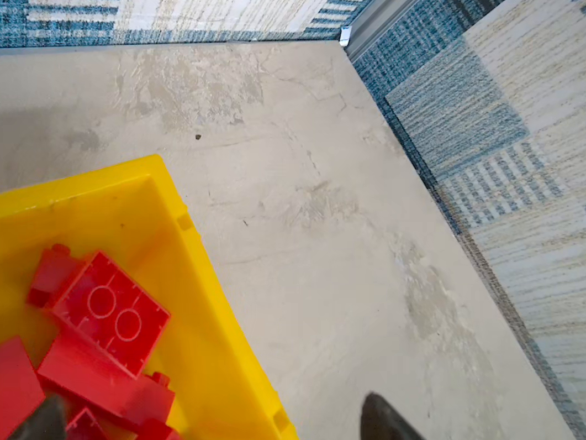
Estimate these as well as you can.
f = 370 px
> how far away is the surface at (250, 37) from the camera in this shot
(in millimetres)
~407mm
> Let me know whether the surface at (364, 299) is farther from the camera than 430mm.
no
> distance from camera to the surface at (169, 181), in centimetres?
~16.7cm
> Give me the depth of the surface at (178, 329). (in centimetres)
~18.3cm
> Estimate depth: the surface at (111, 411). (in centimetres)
~15.6cm
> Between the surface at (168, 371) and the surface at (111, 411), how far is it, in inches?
~1.9in
